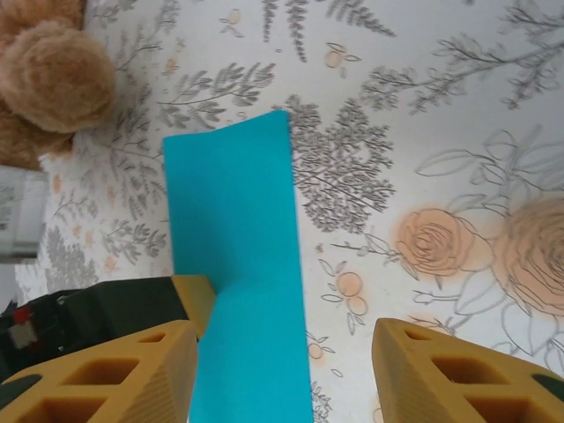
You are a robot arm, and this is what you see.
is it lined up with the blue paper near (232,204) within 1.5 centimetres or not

no

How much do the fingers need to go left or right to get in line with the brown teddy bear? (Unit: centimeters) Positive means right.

-13.7

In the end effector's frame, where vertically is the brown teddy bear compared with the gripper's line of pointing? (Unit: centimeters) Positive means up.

+5.5

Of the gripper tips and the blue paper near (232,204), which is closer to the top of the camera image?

the blue paper near (232,204)

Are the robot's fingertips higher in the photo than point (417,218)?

no

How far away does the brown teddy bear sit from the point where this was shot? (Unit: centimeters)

20.9

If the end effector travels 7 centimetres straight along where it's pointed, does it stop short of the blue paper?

yes

